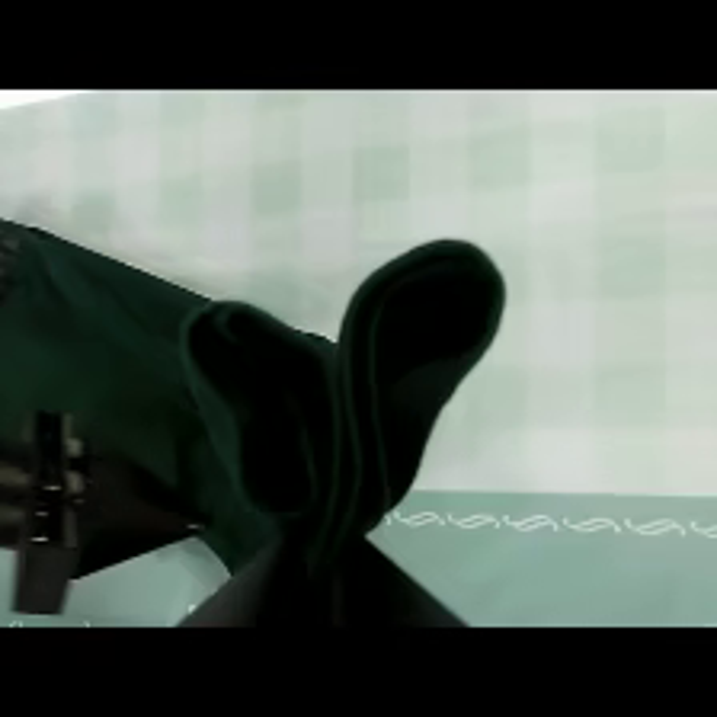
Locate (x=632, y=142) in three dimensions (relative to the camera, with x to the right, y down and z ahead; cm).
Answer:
(19.8, -15.9, 45.5)

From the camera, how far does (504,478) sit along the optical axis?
1.516 feet

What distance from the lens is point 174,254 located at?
561 mm

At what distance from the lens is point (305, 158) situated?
1.739ft

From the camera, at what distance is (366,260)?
0.507 metres

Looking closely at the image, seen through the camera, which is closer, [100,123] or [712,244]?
[712,244]

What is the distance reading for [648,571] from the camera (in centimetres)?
42.8

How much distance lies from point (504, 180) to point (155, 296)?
0.874 feet

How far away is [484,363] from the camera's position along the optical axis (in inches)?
18.56

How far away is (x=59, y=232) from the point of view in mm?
600

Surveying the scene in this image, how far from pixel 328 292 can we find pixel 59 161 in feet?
0.879

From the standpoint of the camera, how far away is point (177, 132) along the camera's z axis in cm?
57.1

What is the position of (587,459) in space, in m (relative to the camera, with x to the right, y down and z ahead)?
(0.168, 0.037, 0.446)

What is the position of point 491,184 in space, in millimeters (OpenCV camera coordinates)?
(118, -141, 481)

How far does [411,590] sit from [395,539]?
341 millimetres

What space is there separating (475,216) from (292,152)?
145 mm

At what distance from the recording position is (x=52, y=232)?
602mm

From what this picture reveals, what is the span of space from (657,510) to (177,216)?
391mm

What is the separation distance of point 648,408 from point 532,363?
0.234 ft
